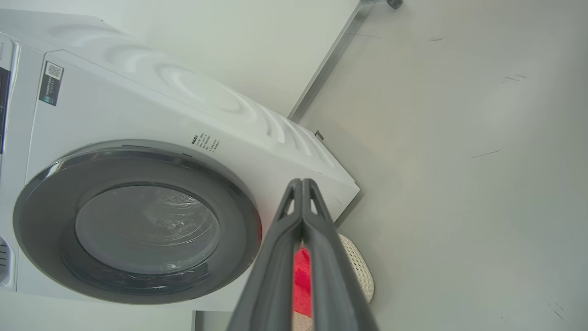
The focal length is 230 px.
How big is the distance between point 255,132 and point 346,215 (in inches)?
15.32

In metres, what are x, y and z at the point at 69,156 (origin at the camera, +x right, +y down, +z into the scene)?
(-0.401, -0.047, 0.388)

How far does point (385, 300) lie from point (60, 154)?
73.3 cm

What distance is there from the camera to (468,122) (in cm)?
49.9

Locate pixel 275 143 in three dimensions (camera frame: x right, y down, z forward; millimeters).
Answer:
(-41, -95, 546)

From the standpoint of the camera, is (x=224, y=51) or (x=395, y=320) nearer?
(x=395, y=320)

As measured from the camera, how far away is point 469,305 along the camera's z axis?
0.37m

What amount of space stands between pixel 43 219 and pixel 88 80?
28.2 cm

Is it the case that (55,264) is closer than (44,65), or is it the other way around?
(44,65)

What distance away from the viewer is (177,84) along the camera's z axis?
512 millimetres

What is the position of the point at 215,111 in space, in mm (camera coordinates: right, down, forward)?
(-176, -161, 511)

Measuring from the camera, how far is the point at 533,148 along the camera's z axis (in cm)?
38.3

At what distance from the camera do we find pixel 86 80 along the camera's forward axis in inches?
14.16

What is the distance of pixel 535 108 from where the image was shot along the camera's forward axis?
0.40m

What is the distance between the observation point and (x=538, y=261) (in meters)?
0.32

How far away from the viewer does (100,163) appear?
39.1 centimetres

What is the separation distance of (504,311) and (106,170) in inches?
28.27

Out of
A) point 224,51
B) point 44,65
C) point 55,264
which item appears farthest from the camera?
point 224,51

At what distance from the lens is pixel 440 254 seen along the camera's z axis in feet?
1.47

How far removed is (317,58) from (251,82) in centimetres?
32.1

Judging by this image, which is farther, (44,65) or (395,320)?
(395,320)

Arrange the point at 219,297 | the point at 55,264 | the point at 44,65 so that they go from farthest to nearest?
the point at 219,297, the point at 55,264, the point at 44,65

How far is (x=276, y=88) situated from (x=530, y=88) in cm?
88.4
